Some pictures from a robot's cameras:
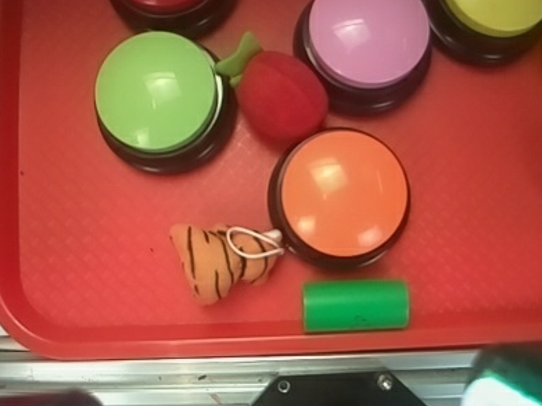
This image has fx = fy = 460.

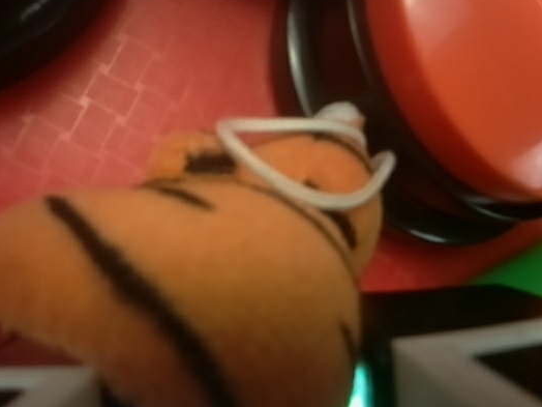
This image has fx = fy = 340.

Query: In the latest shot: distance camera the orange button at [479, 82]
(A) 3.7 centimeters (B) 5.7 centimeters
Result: (B)
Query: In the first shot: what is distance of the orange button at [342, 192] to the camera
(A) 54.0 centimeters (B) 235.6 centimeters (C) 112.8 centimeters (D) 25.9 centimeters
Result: (D)
